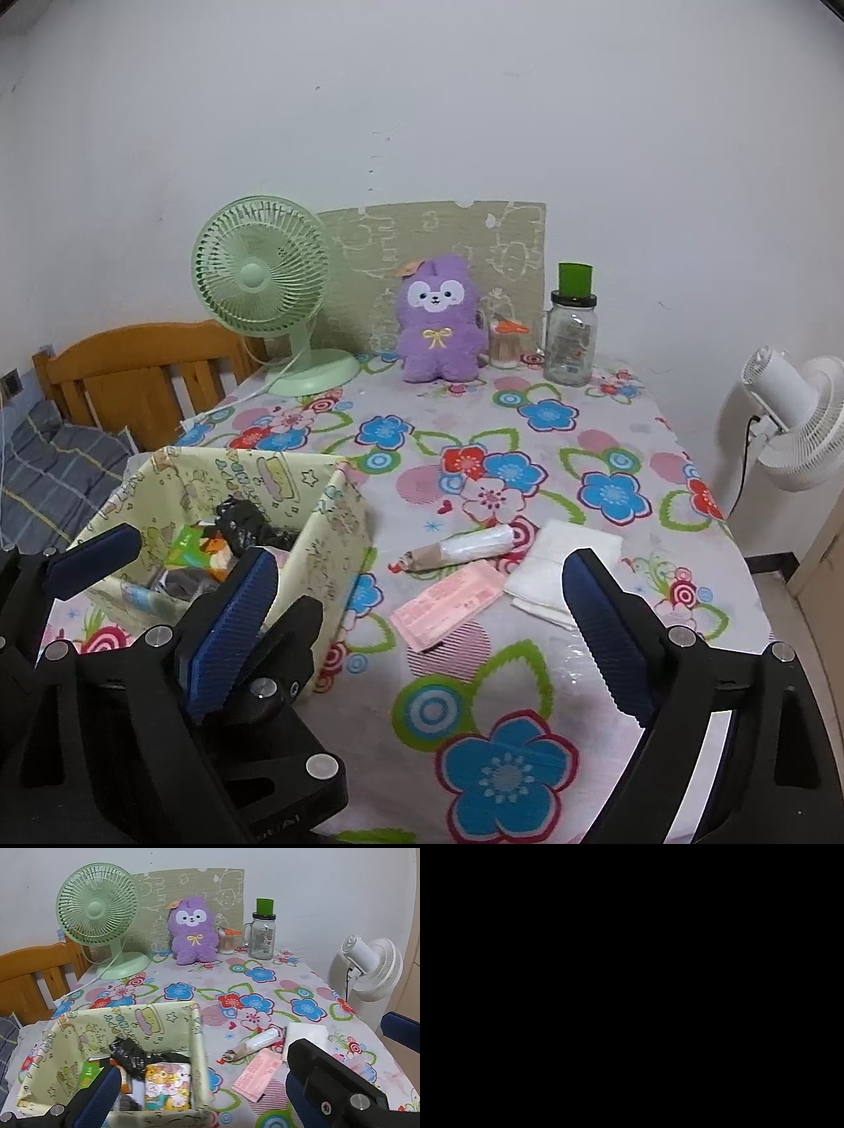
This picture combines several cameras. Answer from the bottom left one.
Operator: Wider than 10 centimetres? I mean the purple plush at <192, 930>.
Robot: Yes
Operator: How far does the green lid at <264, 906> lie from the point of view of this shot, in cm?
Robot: Estimated at 54.5 centimetres.
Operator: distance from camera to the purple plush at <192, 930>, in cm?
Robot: I'd say 58.2 centimetres.
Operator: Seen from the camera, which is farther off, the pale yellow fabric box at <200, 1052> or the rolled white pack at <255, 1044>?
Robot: That would be the rolled white pack.
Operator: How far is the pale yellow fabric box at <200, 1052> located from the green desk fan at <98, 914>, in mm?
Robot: Close to 421 millimetres.
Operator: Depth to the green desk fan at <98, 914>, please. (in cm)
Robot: Close to 41.4 centimetres.
